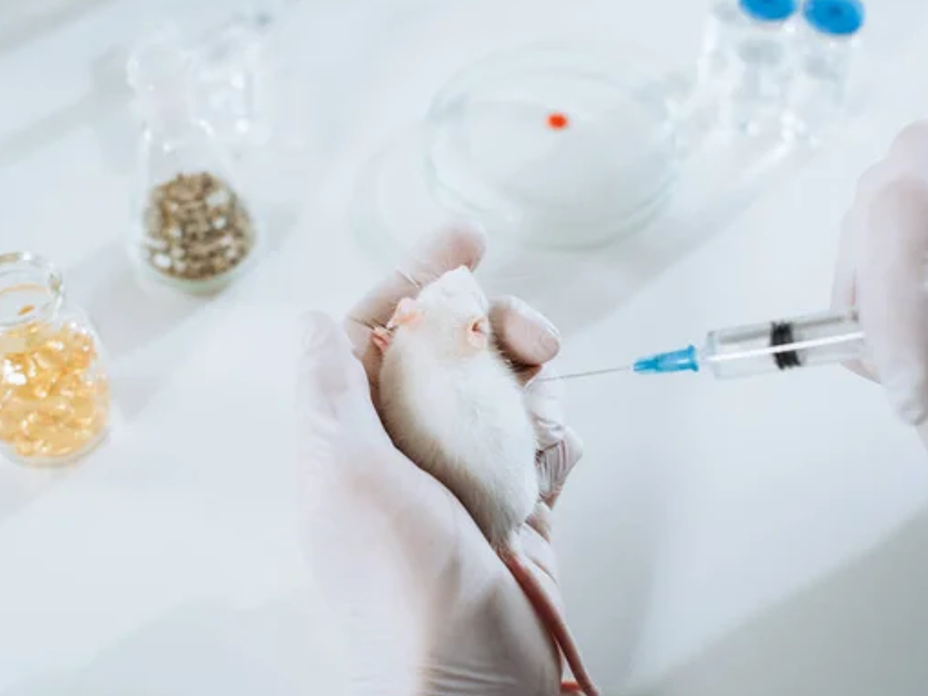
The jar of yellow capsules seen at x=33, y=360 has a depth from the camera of 54.1 cm.
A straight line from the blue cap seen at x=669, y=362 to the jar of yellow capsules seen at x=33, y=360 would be 19.7 cm long.
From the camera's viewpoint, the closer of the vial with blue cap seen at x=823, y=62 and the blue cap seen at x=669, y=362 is the blue cap.
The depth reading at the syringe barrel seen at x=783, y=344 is 48.8 cm.
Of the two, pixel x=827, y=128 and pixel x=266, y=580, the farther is pixel x=827, y=128.
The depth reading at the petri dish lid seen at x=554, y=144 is 63.2 cm.
